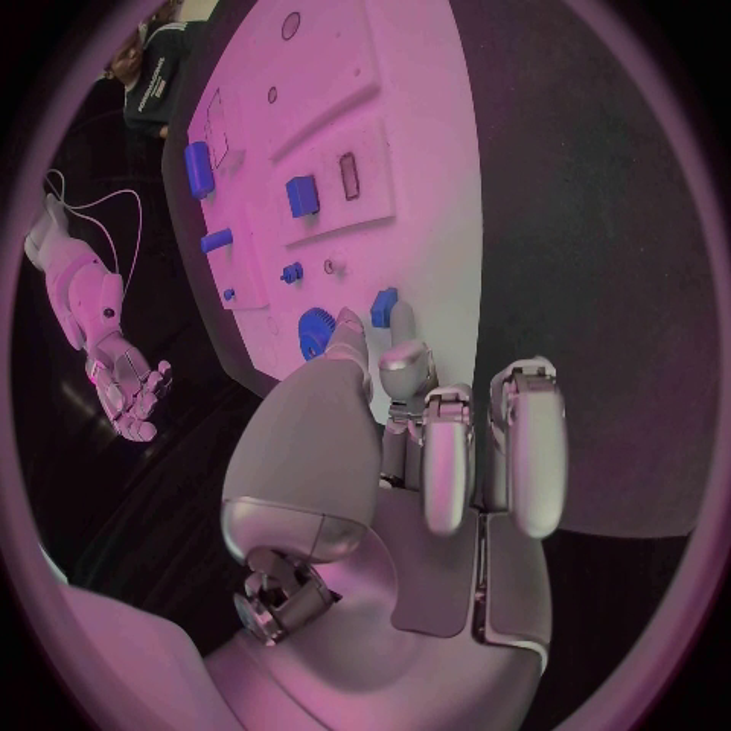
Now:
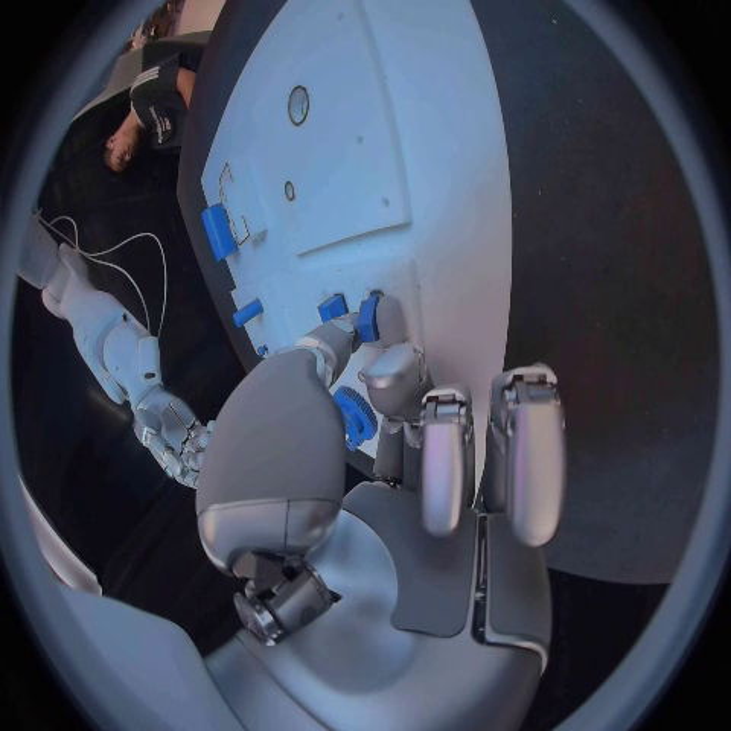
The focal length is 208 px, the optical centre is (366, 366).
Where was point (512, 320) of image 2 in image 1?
[486, 153]
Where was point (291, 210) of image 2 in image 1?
[271, 113]
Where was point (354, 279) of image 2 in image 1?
[325, 152]
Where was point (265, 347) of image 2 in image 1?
[232, 292]
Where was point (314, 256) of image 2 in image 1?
[288, 155]
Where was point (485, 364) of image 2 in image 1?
[465, 212]
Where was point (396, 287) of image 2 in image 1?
[366, 143]
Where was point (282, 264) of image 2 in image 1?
[256, 180]
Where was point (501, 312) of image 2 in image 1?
[474, 147]
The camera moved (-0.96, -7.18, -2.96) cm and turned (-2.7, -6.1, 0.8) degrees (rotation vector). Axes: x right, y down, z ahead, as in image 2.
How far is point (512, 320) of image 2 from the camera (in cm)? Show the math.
In image 1: (486, 153)
Lens distortion: too large to triangulate
Depth by eye: about 9.3 cm
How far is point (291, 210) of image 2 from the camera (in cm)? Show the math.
In image 1: (271, 113)
Lens distortion: too large to triangulate
Depth by eye: about 13.9 cm
